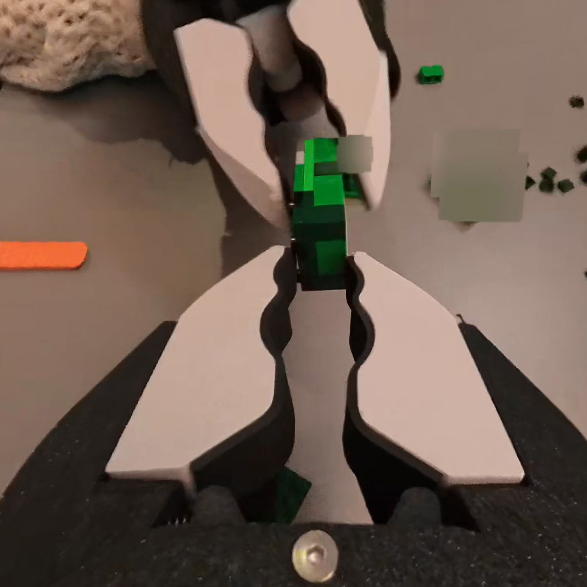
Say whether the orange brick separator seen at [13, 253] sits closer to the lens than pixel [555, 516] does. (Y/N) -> N
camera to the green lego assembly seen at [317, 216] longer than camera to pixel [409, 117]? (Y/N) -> N
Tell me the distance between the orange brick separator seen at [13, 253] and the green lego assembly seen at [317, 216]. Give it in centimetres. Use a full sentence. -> The segment joining the orange brick separator seen at [13, 253] and the green lego assembly seen at [317, 216] has a length of 19.8cm.
